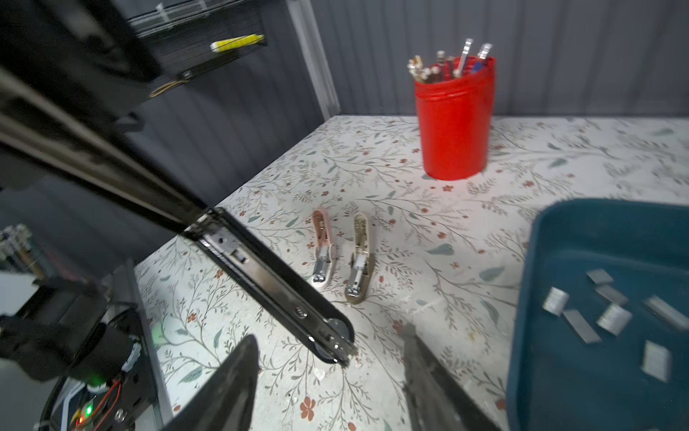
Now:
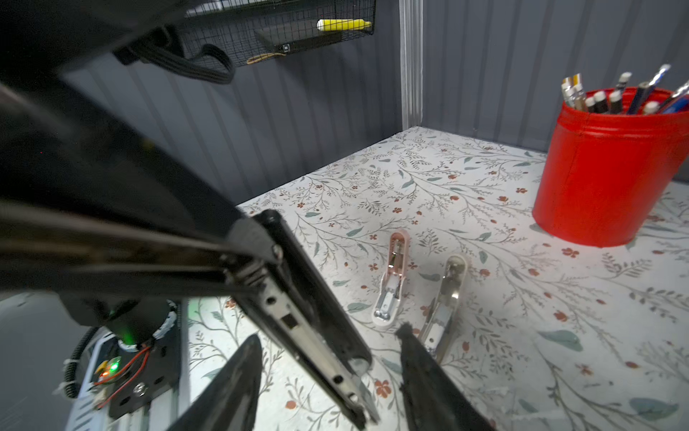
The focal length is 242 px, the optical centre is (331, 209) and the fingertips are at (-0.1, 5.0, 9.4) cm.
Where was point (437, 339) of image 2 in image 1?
[359, 281]
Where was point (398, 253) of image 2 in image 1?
[323, 226]
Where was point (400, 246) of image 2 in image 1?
[322, 221]
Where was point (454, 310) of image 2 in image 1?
[368, 255]
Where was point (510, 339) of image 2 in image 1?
[410, 263]
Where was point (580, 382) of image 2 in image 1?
[452, 274]
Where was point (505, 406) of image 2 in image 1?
[408, 307]
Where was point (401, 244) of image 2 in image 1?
[322, 219]
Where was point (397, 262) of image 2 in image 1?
[324, 234]
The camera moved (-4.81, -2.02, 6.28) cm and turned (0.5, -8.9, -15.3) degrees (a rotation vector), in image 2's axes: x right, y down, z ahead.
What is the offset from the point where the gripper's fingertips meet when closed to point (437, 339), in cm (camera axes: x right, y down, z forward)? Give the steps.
In image 1: (359, 281)
Lens distortion: small
With the camera's turn undone = (359, 281) rotated by (-0.5, 8.9, 15.3) degrees = (377, 295)
Parallax in x = 377 - 437 = -60 px
Pixels from centre = 377 - 331 = 46 px
Depth = (focal length * move right - pixels from centre * move ahead) / parallax = (242 * (-4.81) - 46 * 6.28) / (-60) = (-1164.02 - 288.88) / (-60) = -1452.9 / (-60) = 24.2 cm
Right of the camera ~ 10.7 cm
Down from the camera ~ 12.2 cm
From the fingertips = (right, down, depth) - fingertips = (10.7, 12.2, 24.2) - (-0.1, 5.0, 9.4) = (10.8, 7.2, 14.8) cm
Between the fingers? no
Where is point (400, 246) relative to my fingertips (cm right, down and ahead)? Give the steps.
In image 1: (322, 221)
Lens distortion: small
With the camera's turn undone = (322, 221) rotated by (-0.5, 8.9, 15.3) degrees = (356, 225)
Parallax in x = 356 - 400 = -44 px
Pixels from centre = 356 - 331 = 25 px
Depth = (focal length * move right - pixels from centre * move ahead) / parallax = (242 * (-4.81) - 25 * 6.28) / (-44) = (-1164.02 - 157) / (-44) = -1321.02 / (-44) = 30.0 cm
Right of the camera ~ 8.5 cm
Down from the camera ~ 4.2 cm
From the fingertips = (right, down, depth) - fingertips = (8.5, 4.2, 30.0) - (-0.1, 5.0, 9.4) = (8.6, -0.8, 20.6) cm
Between the fingers? no
